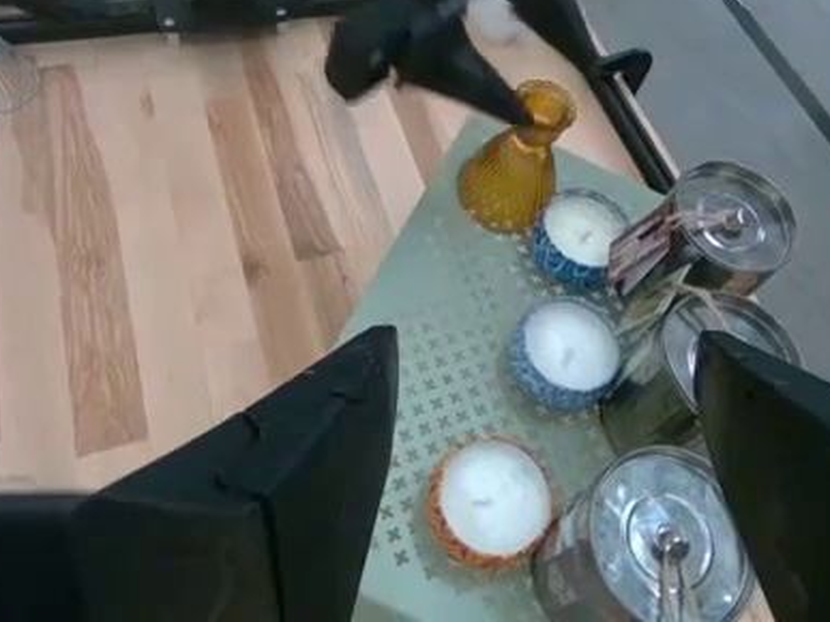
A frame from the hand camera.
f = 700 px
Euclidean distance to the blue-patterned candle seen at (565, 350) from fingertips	11.2 in
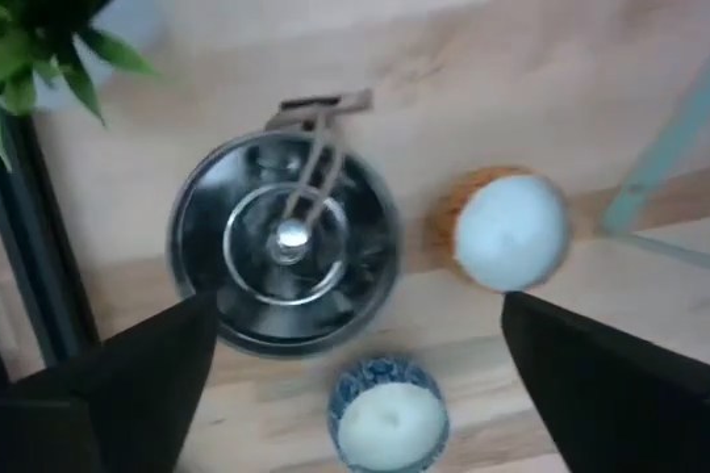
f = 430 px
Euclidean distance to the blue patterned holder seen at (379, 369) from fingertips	5.7 in
